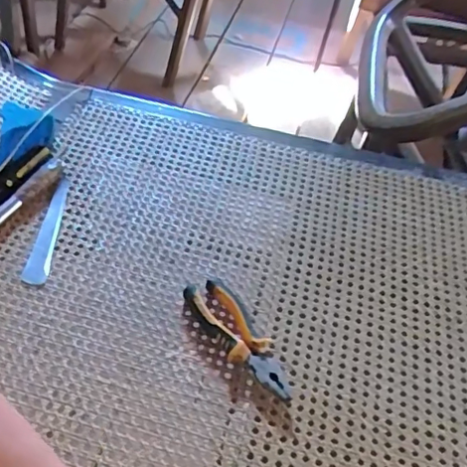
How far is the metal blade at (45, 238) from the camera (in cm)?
70.9
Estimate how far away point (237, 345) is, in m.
0.601
